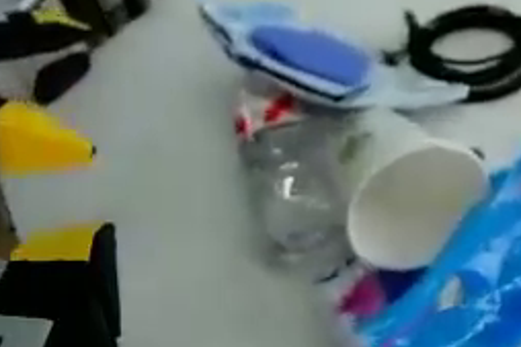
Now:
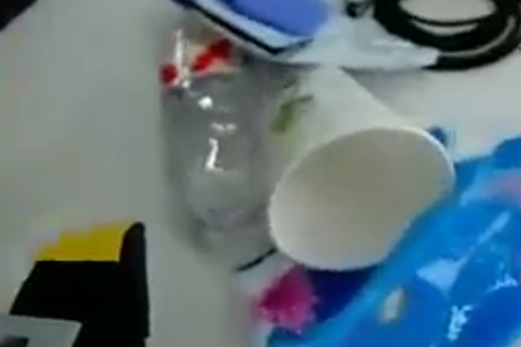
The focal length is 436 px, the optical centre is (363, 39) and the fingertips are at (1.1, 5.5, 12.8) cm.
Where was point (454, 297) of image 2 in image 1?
[500, 283]
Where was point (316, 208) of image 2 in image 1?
[383, 219]
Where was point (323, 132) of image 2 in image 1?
[382, 158]
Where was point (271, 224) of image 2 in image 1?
[350, 234]
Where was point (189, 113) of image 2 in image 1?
[264, 156]
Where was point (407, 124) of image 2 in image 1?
[448, 145]
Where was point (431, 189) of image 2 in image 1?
[471, 196]
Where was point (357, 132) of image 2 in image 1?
[409, 155]
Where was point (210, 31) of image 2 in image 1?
[275, 88]
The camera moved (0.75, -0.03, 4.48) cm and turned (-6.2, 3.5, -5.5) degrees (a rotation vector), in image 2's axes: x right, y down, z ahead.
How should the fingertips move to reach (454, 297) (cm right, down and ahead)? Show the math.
In image 1: (500, 283)
Lens distortion: too large to triangulate
Estimated depth ~ 13.9 cm
Right of the camera ~ 3.4 cm
Down from the camera ~ 9.6 cm
From the fingertips = (right, down, depth) - fingertips = (3.4, 9.6, 13.9) - (1.1, 5.5, 12.8) = (2.3, 4.1, 1.1) cm
Between the fingers? no
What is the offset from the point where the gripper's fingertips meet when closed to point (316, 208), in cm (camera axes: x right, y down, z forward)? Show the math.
In image 1: (383, 219)
Lens distortion: too large to triangulate
Estimated depth ~ 14.7 cm
Right of the camera ~ -1.7 cm
Down from the camera ~ 6.1 cm
From the fingertips = (right, down, depth) - fingertips = (-1.7, 6.1, 14.7) - (1.1, 5.5, 12.8) = (-2.8, 0.6, 1.9) cm
Between the fingers? no
